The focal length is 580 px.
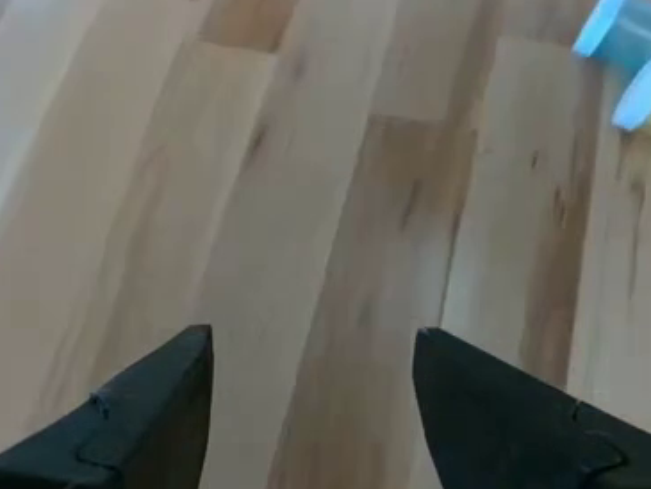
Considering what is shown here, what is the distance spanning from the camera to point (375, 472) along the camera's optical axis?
0.187 meters

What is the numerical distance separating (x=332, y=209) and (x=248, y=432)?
0.086 m

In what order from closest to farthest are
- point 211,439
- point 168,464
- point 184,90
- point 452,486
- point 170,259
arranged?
1. point 168,464
2. point 452,486
3. point 211,439
4. point 170,259
5. point 184,90

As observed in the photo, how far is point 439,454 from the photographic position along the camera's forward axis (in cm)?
9.5

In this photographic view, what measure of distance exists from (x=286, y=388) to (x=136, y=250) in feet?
0.251

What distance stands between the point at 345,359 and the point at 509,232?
7.6 centimetres

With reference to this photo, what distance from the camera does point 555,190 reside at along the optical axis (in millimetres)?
223

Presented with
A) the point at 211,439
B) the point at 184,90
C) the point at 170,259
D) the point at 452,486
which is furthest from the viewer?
the point at 184,90

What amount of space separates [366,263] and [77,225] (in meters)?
0.112

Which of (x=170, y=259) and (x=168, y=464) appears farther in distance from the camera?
(x=170, y=259)

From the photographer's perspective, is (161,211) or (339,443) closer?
(339,443)

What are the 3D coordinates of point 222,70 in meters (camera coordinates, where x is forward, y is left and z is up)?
(0.243, 0.044, 0.073)

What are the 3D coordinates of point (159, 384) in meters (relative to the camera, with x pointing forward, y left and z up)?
(0.076, 0.023, -0.019)

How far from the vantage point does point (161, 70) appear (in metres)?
0.243

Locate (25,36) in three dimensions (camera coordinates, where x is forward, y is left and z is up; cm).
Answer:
(25.0, 13.6, 9.4)

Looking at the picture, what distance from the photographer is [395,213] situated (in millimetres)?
219

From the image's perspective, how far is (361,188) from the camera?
223 mm

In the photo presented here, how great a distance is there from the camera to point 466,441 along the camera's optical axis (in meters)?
0.087

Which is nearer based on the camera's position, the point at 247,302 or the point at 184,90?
the point at 247,302

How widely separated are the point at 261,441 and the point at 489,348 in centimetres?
8.3

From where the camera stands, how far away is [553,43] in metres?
0.246

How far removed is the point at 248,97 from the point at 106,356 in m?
0.117

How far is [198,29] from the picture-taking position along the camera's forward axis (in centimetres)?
25.1
